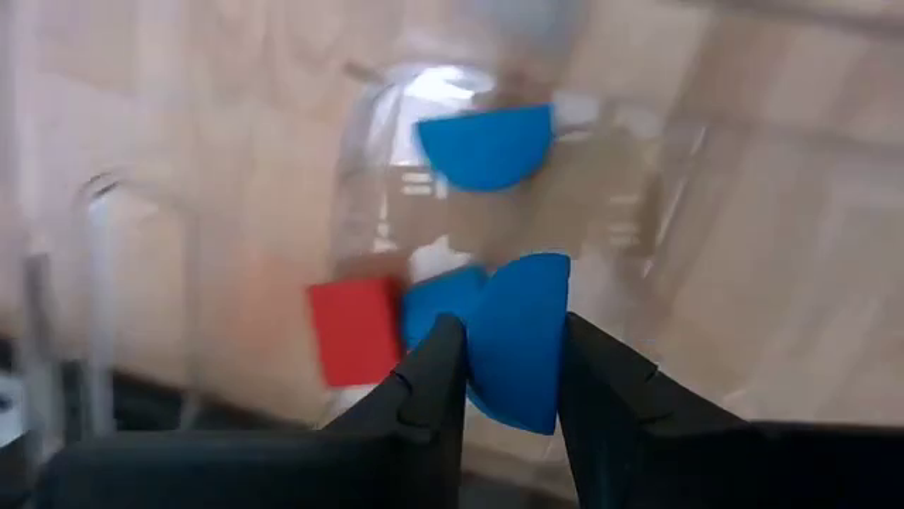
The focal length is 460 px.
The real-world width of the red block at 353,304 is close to 28 millimeters.
